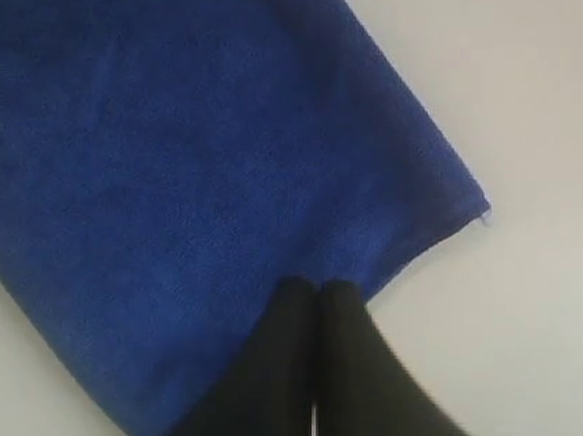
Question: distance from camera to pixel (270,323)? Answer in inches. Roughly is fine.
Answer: Roughly 4 in.

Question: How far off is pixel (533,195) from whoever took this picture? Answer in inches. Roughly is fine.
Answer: Close to 11 in.

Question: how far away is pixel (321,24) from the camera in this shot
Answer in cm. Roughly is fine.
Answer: It's roughly 26 cm from the lens.

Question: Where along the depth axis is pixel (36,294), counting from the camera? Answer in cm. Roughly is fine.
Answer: Depth: 26 cm.

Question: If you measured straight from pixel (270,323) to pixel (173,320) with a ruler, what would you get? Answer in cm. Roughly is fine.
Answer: Around 17 cm.

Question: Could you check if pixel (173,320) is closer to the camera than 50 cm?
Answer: Yes.

